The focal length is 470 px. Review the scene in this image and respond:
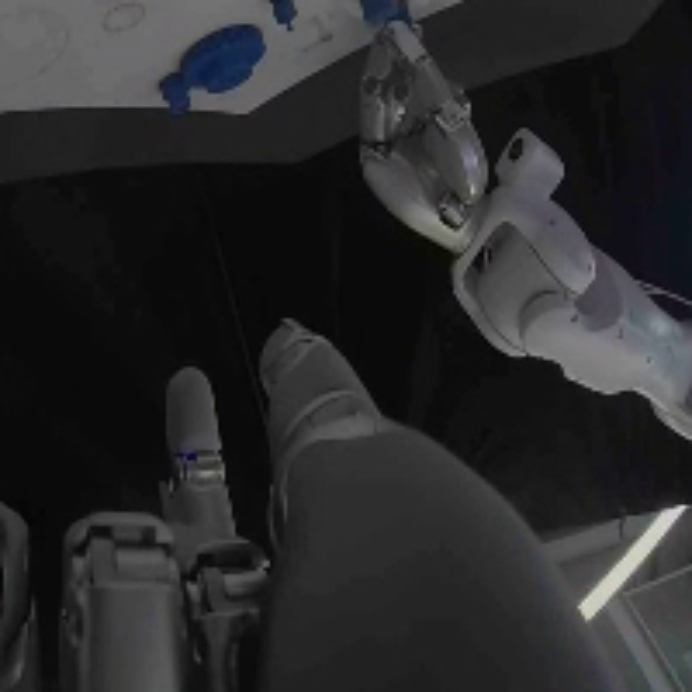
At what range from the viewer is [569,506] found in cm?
134.3

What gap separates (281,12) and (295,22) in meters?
0.05

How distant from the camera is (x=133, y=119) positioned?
1.192ft

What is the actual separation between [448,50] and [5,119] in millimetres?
453

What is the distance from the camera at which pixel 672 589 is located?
7.675ft

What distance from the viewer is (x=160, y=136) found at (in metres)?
0.44

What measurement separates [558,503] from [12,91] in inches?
58.85

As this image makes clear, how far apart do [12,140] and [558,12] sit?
20.78 inches

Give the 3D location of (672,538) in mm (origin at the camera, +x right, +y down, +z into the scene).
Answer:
(2082, 842, 2418)

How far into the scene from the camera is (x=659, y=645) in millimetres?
2047

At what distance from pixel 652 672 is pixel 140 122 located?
281.6cm

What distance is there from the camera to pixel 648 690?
72.19 inches

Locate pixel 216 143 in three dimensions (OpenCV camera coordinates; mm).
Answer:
(-153, -204, 547)

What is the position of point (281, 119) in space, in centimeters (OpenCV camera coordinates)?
(-7.5, -23.2, 57.1)

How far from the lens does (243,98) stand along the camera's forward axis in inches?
17.45

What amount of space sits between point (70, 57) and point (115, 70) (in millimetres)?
47

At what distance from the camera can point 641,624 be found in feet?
7.08

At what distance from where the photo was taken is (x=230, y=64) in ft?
1.02
